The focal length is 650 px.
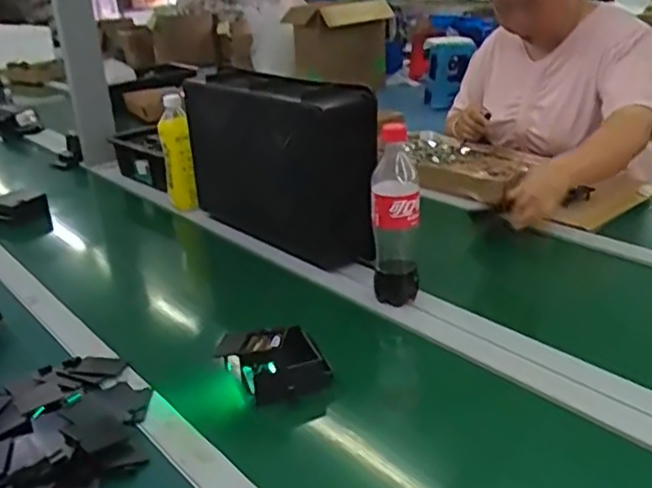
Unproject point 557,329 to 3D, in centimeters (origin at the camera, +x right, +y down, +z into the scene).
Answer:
(47.6, 17.6, 134.8)

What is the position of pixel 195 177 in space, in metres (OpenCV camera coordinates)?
(-0.255, -0.129, 1.274)

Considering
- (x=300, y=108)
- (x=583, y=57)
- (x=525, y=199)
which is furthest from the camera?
(x=583, y=57)

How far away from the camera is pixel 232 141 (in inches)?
43.22

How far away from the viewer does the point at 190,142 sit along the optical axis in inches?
47.76

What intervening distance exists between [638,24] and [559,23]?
15.7 centimetres

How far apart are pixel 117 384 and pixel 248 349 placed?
162 millimetres

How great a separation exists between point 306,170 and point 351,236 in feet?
0.415

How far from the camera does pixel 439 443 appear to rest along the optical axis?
3.222 ft

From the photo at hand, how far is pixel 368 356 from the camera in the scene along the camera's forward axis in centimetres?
93.4

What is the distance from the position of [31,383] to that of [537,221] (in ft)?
2.605

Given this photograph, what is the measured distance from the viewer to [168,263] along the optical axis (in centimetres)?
145.2

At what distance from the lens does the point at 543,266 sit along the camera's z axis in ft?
4.113

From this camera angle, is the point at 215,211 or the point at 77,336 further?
the point at 215,211

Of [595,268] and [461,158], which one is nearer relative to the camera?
[595,268]

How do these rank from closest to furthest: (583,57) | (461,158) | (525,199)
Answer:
(525,199) < (583,57) < (461,158)

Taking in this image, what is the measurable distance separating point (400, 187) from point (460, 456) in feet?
1.415

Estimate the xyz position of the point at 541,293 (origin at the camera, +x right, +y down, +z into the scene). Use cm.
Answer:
(42.9, 9.8, 130.3)

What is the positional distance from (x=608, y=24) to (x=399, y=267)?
823mm

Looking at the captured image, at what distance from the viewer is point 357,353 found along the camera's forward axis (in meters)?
0.928

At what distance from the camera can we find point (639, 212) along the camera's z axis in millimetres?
1290

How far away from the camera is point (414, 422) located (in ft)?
3.192

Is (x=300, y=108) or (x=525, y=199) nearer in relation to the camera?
(x=300, y=108)
